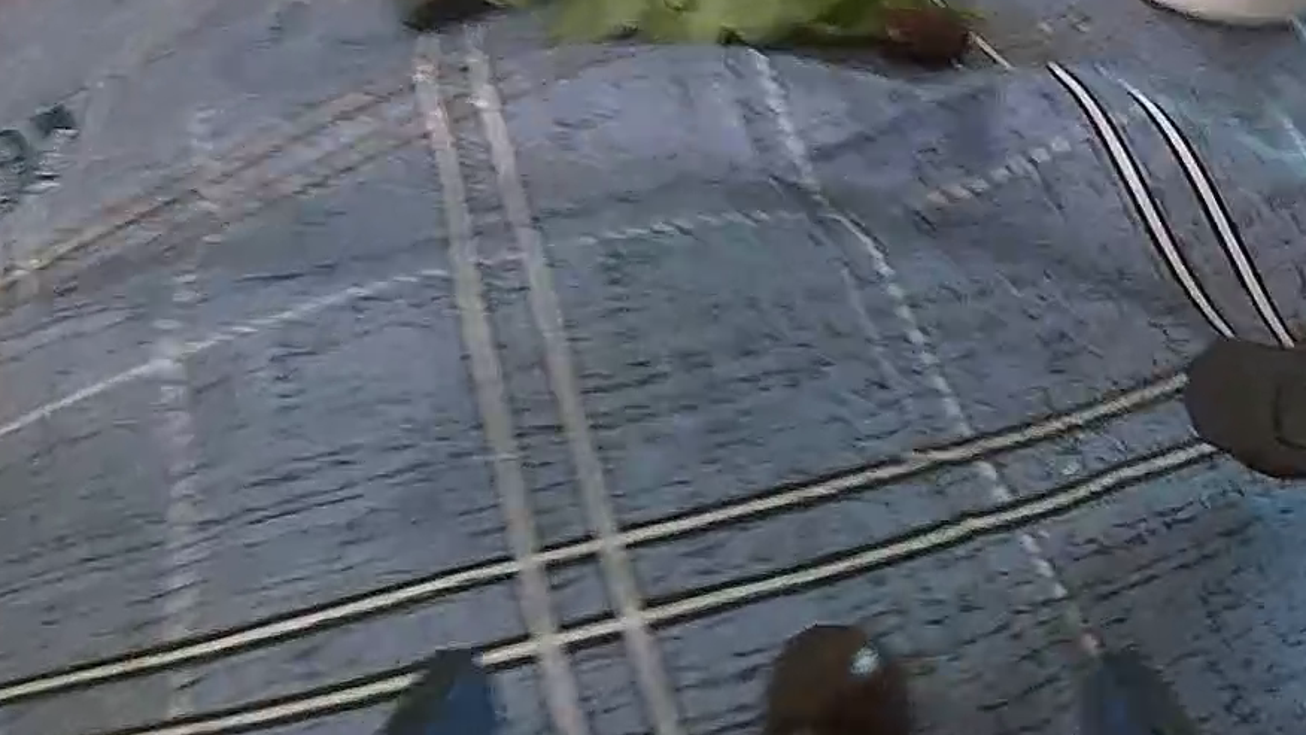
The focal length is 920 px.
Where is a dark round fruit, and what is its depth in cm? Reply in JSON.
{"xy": [835, 732], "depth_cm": 11.7}
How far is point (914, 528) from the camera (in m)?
0.16
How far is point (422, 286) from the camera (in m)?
0.18
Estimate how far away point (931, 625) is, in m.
0.14
